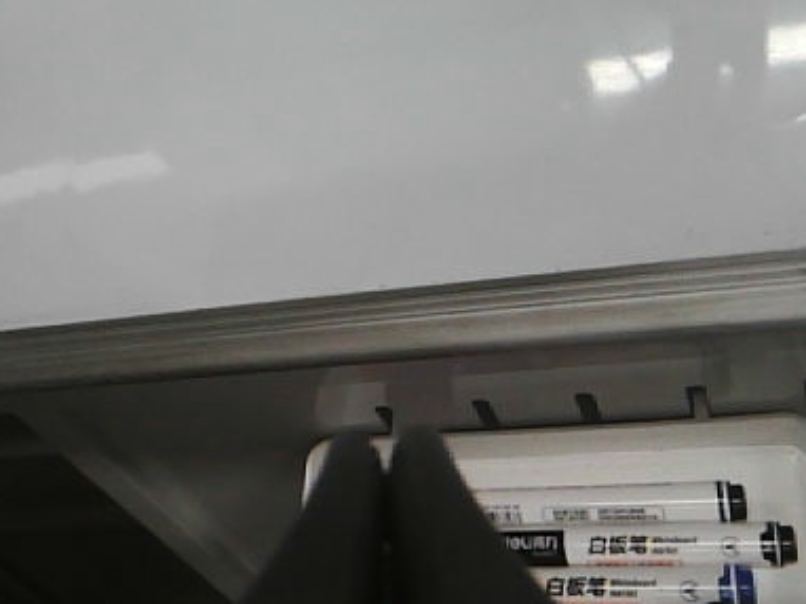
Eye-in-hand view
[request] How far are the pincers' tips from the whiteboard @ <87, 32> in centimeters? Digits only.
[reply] 21.7
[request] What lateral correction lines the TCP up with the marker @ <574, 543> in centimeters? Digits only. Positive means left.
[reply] -7.4
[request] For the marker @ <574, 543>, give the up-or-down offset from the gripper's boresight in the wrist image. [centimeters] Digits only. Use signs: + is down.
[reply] +17.6
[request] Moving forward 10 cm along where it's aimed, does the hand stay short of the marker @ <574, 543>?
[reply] yes
